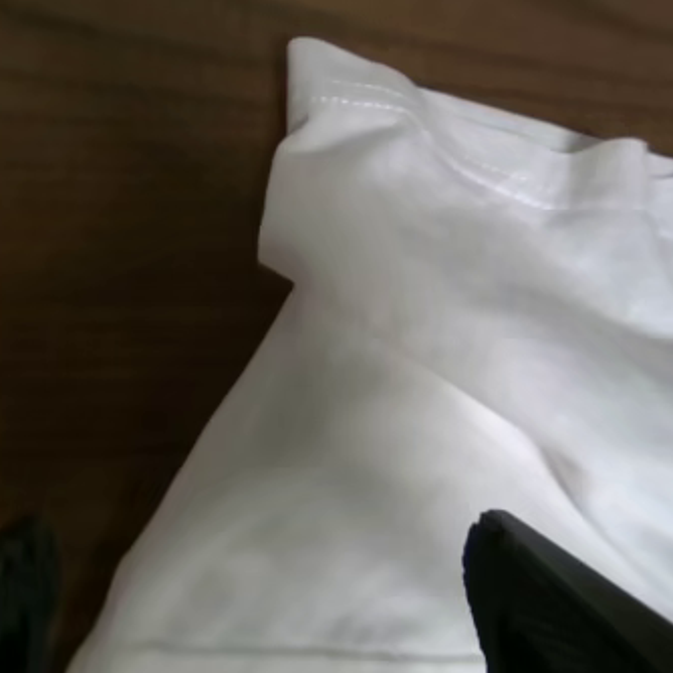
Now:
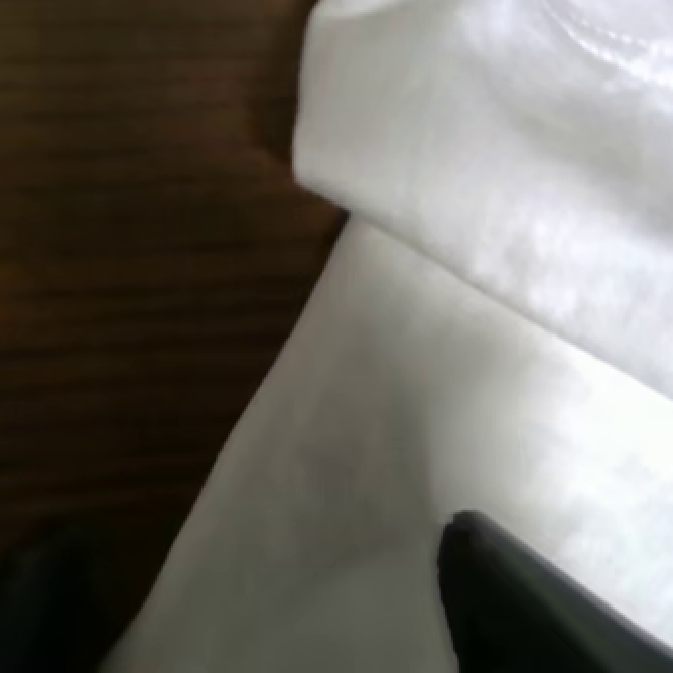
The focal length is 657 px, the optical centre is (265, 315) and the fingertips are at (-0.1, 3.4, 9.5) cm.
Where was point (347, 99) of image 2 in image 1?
[297, 207]
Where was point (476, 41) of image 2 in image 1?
[380, 178]
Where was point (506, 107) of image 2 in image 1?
[395, 222]
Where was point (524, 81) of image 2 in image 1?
[411, 203]
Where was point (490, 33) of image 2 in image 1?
[390, 172]
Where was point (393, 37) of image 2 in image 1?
[328, 171]
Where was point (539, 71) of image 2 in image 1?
[424, 195]
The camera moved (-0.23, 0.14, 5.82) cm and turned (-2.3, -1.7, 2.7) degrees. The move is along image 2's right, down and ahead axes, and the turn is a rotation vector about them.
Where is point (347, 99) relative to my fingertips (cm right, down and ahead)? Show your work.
In image 1: (297, 207)
Lens distortion: small
Without the rotation = (297, 207) rotated by (2.3, 1.7, -2.7) degrees = (311, 178)
Parallax in y = 178 - 99 = 79 px
Pixels from centre = 178 - 315 = -137 px
Depth = (focal length * move down - pixels from centre * move ahead) / parallax = (657 * 0.14 - (-137) * 5.82) / 79 = (91.98 - (-797.34)) / 79 = 889.32 / 79 = 11.3 cm
Right of the camera = (x - centre x) * depth / focal length = (347 - 265) * 11.3 / 657 = 1.4 cm
Down from the camera = (y - centre y) * depth / focal length = (99 - 315) * 11.3 / 657 = -3.7 cm
Offset = (right, down, depth) - fingertips = (1.4, -3.7, 11.3) - (-0.1, 3.4, 9.5) = (1.5, -7.1, 1.8) cm
Between the fingers? no
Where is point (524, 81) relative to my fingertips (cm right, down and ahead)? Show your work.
In image 1: (411, 203)
Lens distortion: small
Without the rotation = (411, 203) rotated by (2.3, 1.7, -2.7) degrees = (427, 167)
Parallax in x = 427 - 524 = -97 px
Pixels from centre = 427 - 265 = 162 px
Depth = (focal length * move right - pixels from centre * move ahead) / parallax = (657 * (-0.23) - 162 * 5.82) / (-97) = (-151.11 - 942.84) / (-97) = -1093.95 / (-97) = 11.3 cm
Right of the camera = (x - centre x) * depth / focal length = (524 - 265) * 11.3 / 657 = 4.5 cm
Down from the camera = (y - centre y) * depth / focal length = (81 - 315) * 11.3 / 657 = -4.0 cm
Offset = (right, down, depth) - fingertips = (4.5, -4.0, 11.3) - (-0.1, 3.4, 9.5) = (4.6, -7.4, 1.8) cm
Between the fingers? no
